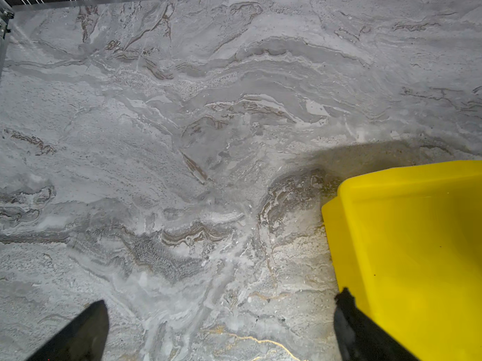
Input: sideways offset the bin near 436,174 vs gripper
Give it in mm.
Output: 204 millimeters to the right to line up with the bin near 436,174.
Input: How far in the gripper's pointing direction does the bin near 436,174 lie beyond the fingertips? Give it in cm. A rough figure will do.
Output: Approximately 14 centimeters.
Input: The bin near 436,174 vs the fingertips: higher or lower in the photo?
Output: The bin near 436,174 is higher in the photo.
